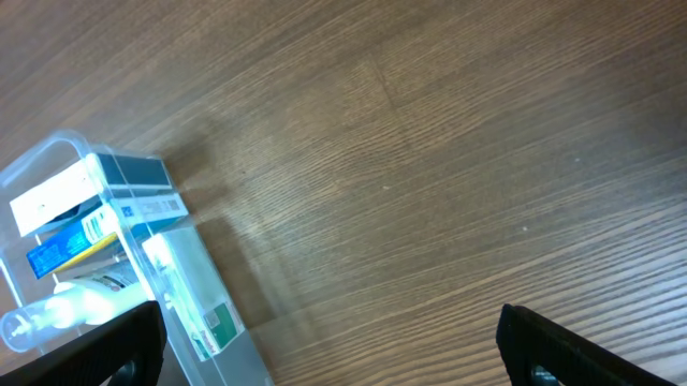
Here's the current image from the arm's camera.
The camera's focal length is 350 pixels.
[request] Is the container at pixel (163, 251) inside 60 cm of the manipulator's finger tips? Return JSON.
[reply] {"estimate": true}
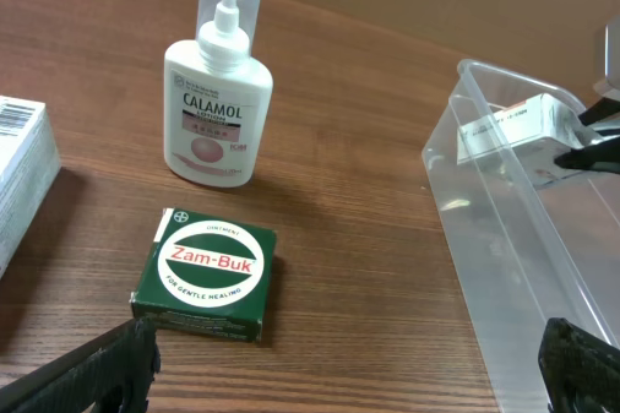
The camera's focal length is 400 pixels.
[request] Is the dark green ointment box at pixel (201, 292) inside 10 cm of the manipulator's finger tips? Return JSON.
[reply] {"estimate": false}
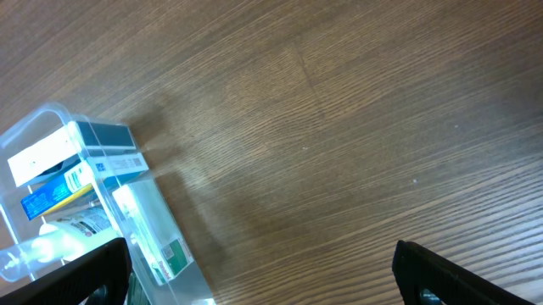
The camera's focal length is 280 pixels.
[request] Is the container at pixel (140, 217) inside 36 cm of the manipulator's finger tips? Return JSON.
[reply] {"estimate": true}
